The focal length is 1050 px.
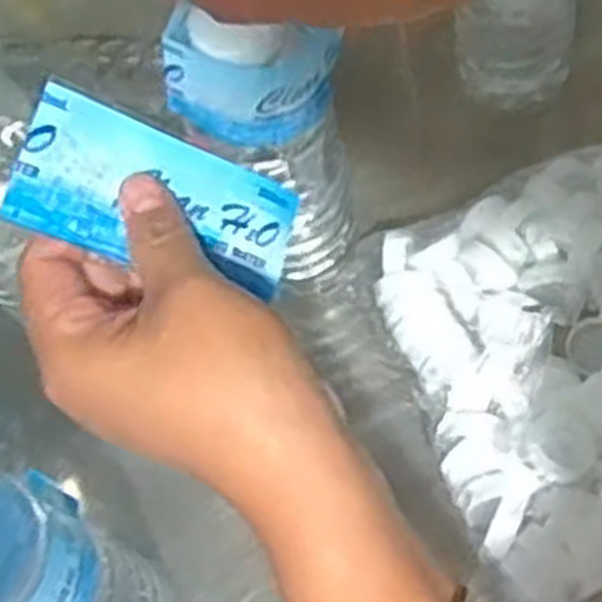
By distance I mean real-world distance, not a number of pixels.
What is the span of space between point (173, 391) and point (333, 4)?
11.9cm

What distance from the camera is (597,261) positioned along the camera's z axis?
0.504 meters

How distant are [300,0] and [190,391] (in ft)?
0.379

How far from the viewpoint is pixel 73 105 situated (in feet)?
1.105

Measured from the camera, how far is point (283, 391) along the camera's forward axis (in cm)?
30.7

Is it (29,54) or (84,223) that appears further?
(29,54)

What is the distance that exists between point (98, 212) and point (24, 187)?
2.7 cm

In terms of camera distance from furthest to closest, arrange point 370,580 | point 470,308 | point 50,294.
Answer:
point 470,308, point 50,294, point 370,580

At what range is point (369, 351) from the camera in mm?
535

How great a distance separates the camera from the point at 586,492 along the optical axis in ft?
1.501

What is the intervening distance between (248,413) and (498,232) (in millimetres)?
245

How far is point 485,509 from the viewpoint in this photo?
1.517 ft

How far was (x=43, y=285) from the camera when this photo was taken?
33.8 cm

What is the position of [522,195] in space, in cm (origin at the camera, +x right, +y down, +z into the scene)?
(11.3, -5.4, 52.5)

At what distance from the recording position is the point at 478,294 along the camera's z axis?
0.502 meters

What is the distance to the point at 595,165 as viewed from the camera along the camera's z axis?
52.1 cm

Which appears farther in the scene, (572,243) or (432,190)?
(432,190)

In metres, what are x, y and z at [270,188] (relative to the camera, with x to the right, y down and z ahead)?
(-0.010, -0.039, 0.370)

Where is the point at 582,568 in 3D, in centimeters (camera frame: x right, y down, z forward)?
(11.9, 11.3, 43.9)

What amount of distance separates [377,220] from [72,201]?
0.790 ft

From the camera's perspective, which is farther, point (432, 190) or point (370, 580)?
point (432, 190)

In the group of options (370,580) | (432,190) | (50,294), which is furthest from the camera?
(432,190)

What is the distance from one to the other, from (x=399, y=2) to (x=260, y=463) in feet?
0.454
